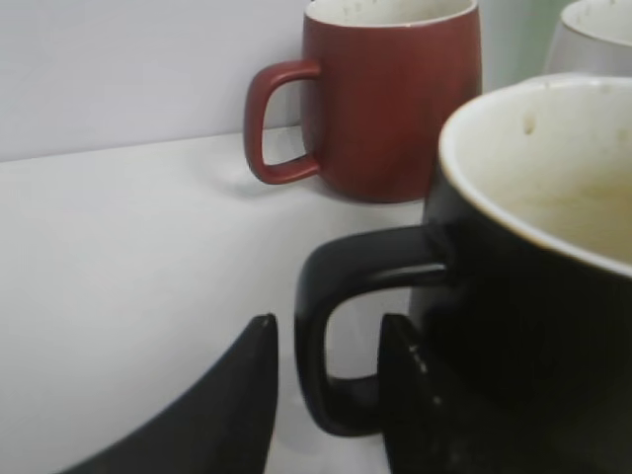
### Could you work out the distance between the point at <568, 234> and the dark red mug at <390, 100>? Reply in plain English.
About 9.5 centimetres, straight-line.

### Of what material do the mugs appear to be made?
Glazed ceramic.

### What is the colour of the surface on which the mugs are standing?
White or off-white.

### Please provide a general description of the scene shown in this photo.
A black mug stands in the foreground on the right, with the dark fingers of a gripper near its handle. A dark red mug stands behind it near a wall, and part of another pale vessel is visible at the upper right edge.

### Please tell me whether the point at <620, 233> or the point at <382, 242> is farther from the camera. Reply in plain English.
The point at <620, 233> is farther.

### Compare the depth of the dark red mug at <390, 100> and the point at <289, 200>; which is closer to the camera? Reply in plain English.
It's the dark red mug at <390, 100>.

